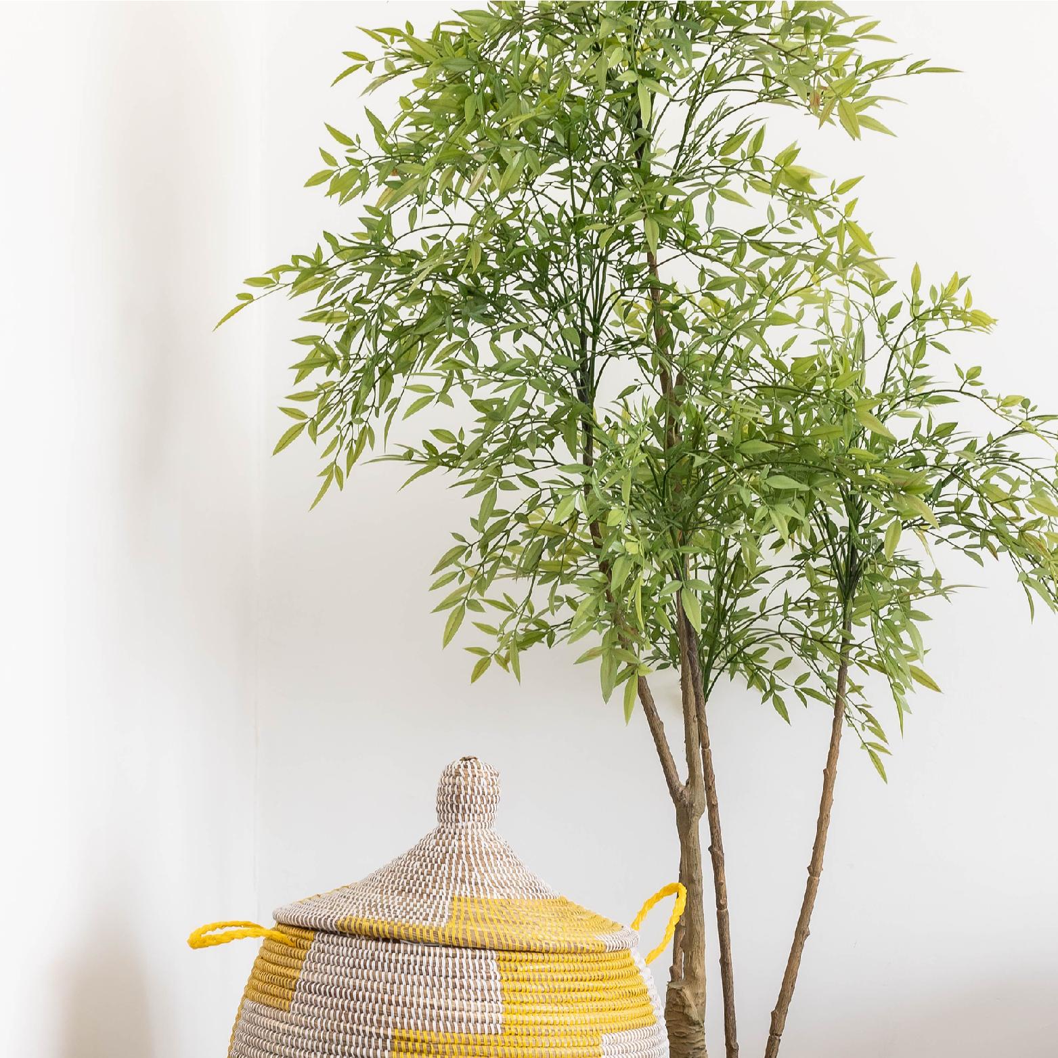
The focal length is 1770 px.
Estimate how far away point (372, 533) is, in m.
2.440
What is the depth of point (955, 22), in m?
2.436
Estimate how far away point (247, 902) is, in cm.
235.1
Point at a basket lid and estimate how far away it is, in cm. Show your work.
Position in the image: (459, 887)
Edges: (278, 909), (634, 934)
Size in pixels = √((634 − 278)² + (934 − 909)²) = 357 px
Real size ≈ 34.6 cm
Depth = focal length × real size / size in pixels = 1770 × 34.6 / 357 = 171.5 cm
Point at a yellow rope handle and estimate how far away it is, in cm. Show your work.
Position in the image: (233, 934)
Edges: (187, 937), (285, 933)
Size in pixels = √((285 − 187)² + (937 − 933)²) = 98 px
Real size ≈ 9.7 cm
Depth = focal length × real size / size in pixels = 1770 × 9.7 / 98 = 175.2 cm
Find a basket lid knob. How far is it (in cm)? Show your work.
Position in the image: (468, 792)
Edges: (458, 822), (478, 760)
Size in pixels = √((478 − 458)² + (822 − 760)²) = 65 px
Real size ≈ 6.6 cm
Depth = focal length × real size / size in pixels = 1770 × 6.6 / 65 = 179.7 cm
